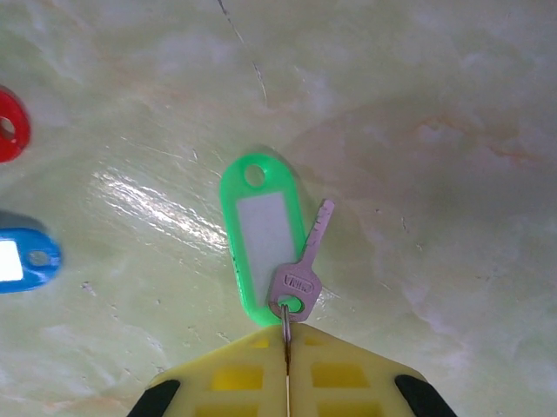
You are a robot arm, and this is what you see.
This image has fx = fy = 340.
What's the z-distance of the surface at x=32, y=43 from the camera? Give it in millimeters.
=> 92 mm
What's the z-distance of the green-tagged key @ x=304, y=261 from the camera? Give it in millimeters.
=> 101 mm
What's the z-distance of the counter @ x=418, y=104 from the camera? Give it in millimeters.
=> 90 mm
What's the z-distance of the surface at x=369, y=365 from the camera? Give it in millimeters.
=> 68 mm
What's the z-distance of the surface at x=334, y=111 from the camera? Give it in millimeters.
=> 92 mm
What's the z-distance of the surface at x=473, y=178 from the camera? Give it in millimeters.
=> 95 mm
